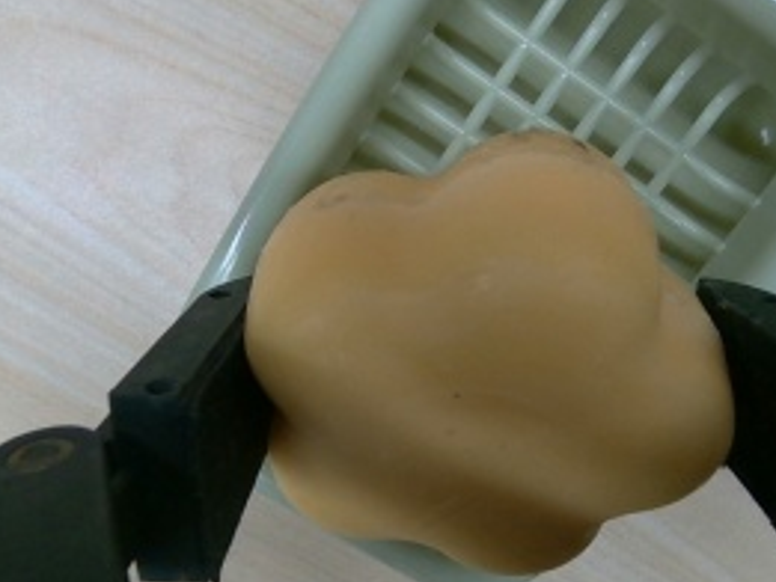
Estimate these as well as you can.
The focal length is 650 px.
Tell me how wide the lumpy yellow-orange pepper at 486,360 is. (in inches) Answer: About 2.3 in.
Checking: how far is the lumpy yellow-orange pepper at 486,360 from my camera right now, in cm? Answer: About 7.1 cm.
